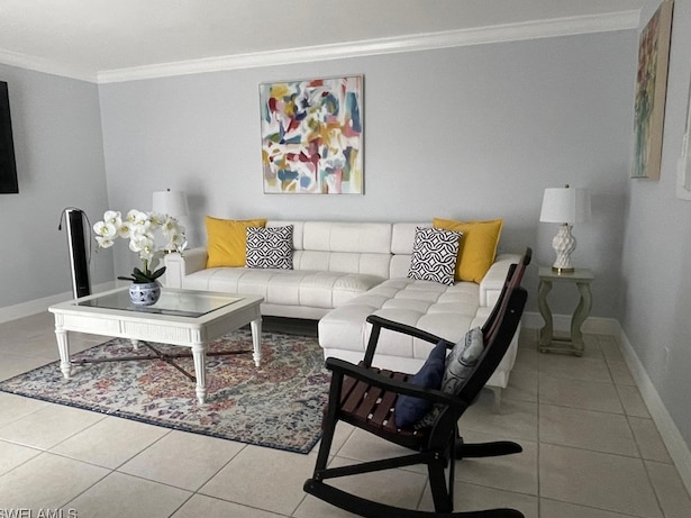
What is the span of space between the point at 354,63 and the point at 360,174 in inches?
38.1

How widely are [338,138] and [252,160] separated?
946 millimetres

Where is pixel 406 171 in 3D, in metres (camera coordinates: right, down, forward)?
(0.53, -0.77, 4.20)

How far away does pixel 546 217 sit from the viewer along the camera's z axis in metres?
3.37

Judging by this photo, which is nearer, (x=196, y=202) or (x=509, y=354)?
(x=509, y=354)

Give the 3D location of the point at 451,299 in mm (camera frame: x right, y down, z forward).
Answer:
(689, 264, 3121)

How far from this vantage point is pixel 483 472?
6.67 feet

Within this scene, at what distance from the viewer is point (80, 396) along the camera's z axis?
2.82m

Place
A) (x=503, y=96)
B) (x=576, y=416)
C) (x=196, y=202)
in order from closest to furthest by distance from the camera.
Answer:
1. (x=576, y=416)
2. (x=503, y=96)
3. (x=196, y=202)

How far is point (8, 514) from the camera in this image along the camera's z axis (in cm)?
183

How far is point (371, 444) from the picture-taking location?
7.44 ft

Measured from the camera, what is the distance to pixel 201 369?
8.60 feet

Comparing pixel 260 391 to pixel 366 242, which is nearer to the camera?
pixel 260 391

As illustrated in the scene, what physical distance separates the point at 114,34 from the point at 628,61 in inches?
155

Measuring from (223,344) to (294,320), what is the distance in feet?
2.67

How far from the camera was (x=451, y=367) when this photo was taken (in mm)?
1797

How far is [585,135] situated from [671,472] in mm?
2544

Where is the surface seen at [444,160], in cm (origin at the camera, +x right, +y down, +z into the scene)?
(84, -84, 408)

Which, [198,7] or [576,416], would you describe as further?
[198,7]

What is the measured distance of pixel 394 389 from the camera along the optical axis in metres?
1.63

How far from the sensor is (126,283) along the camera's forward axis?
555 cm

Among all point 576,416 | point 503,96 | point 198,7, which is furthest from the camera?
point 503,96

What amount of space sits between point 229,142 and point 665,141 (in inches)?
145
